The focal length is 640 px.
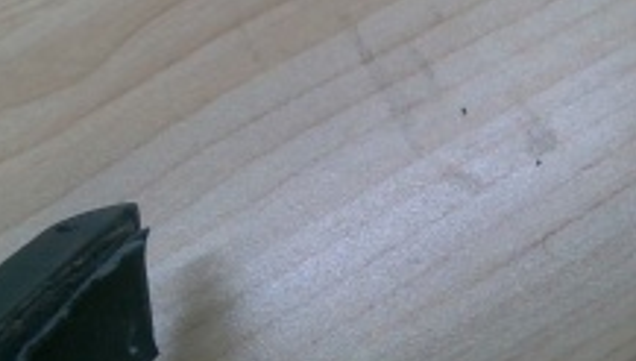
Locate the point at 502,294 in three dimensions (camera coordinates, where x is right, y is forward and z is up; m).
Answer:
(0.032, 0.106, -0.020)

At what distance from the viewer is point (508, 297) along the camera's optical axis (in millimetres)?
106

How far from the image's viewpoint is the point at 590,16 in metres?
0.120

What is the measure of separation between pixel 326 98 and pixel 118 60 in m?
0.042

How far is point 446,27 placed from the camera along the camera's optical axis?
0.123 meters

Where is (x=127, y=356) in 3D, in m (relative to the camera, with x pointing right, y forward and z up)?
(-0.024, 0.084, -0.023)

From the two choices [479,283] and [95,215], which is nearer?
[95,215]

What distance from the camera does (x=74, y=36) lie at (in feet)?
0.429

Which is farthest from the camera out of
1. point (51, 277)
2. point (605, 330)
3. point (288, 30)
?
point (288, 30)

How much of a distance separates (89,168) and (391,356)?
65 millimetres

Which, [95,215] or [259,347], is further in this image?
[259,347]

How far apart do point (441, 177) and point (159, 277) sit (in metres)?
0.053

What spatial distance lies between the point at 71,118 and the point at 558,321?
0.316 feet

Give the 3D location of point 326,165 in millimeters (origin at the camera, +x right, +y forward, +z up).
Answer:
(2, 117, 3)

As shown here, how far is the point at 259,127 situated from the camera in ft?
0.395

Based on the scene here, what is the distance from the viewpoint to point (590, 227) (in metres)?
0.108

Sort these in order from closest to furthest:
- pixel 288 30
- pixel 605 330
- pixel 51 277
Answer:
pixel 51 277
pixel 605 330
pixel 288 30

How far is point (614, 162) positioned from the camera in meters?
0.111

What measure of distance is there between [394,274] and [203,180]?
0.039m

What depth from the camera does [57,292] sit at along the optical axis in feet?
0.234

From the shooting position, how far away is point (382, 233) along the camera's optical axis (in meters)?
0.112

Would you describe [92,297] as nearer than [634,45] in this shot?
Yes

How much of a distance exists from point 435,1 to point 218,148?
0.051 metres
